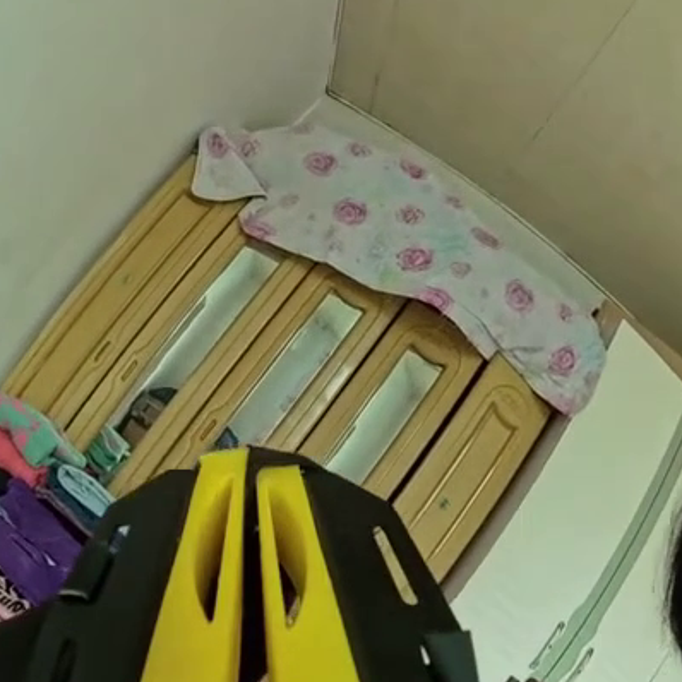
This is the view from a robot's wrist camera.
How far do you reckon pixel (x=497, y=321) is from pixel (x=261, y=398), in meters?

About 1.38 m.

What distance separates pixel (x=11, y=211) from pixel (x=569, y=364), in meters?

About 3.04 m.

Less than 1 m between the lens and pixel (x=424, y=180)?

No.

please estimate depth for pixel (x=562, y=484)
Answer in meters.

About 2.69 m.

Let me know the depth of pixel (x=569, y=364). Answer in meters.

About 2.86 m.

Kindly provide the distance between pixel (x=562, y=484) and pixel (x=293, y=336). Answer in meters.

About 1.80 m.

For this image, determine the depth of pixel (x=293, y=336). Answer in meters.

About 2.68 m.

